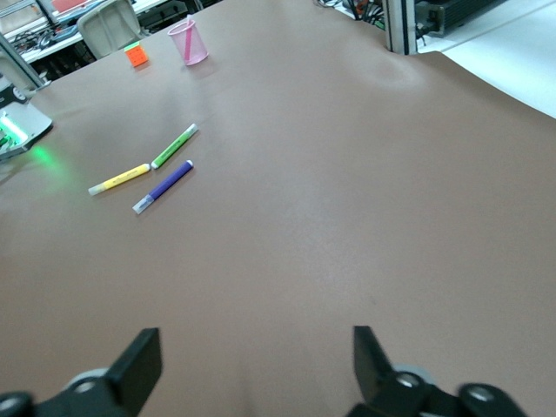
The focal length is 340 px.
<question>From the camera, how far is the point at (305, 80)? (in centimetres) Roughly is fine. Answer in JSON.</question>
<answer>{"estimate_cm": 72}</answer>
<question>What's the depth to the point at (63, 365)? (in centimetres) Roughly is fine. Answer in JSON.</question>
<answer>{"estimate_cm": 40}</answer>
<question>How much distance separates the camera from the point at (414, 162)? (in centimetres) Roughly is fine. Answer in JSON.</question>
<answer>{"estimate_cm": 45}</answer>
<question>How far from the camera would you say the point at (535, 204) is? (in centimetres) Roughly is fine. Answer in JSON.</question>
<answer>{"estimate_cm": 35}</answer>
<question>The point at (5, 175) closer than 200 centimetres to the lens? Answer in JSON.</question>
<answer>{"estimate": true}</answer>
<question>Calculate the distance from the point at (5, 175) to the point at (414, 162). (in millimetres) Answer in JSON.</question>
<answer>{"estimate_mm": 1022}</answer>
